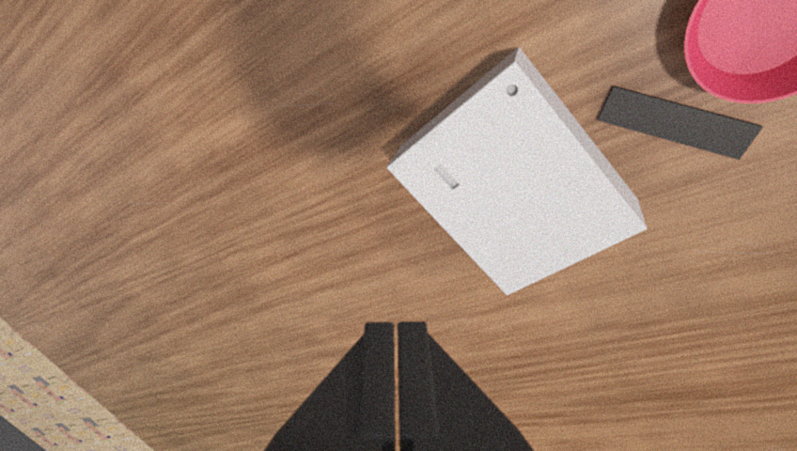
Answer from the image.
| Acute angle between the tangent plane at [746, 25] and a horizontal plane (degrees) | 0 deg |
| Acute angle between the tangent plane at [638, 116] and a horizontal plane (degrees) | 0 deg |
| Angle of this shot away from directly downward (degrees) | 37 deg |
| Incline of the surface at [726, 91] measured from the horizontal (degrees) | 66 deg |
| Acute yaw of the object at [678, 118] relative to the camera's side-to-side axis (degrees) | 11 deg |
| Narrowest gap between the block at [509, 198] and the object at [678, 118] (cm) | 1 cm |
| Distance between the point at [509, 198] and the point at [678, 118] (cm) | 9 cm |
